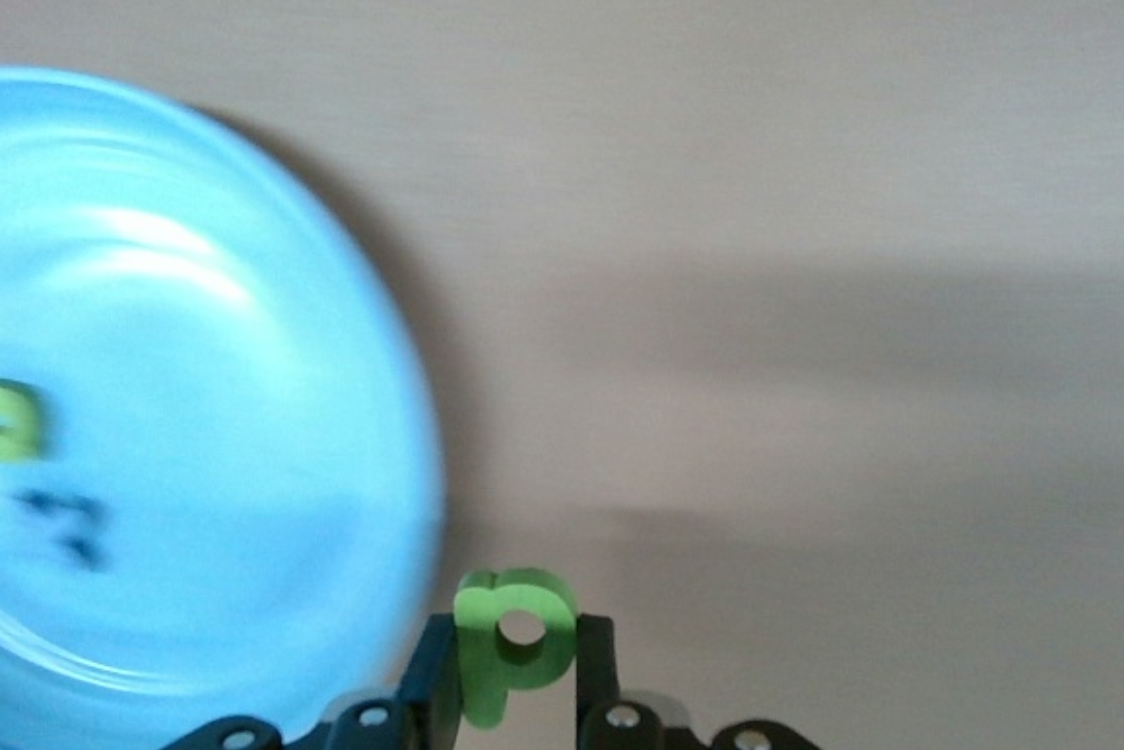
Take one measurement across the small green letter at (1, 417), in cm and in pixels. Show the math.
True size: about 2.4 cm
Edge pixels: (1, 379), (1, 461)
Size in pixels = 461 - 379 = 82 px
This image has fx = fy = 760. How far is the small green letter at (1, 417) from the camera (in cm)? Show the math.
Distance from the camera = focal length * true size / size in pixels = 760 * 2.4 / 82 = 22.2 cm
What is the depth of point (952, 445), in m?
0.205
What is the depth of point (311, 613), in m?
0.223
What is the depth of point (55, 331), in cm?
21.5
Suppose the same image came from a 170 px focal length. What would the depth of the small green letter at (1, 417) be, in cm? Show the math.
Distance from the camera = focal length * true size / size in pixels = 170 * 2.4 / 82 = 5.0 cm
